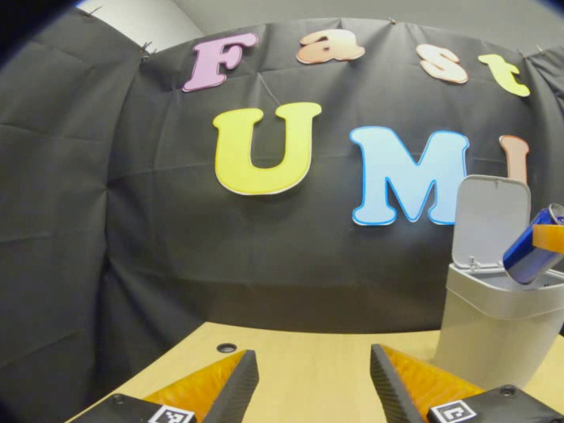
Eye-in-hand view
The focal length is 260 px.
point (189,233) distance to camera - 78.6 cm
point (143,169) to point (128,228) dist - 25.5 cm
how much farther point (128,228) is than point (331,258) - 13.0 cm
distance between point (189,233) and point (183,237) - 2.8 cm
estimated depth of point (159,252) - 80.5 cm
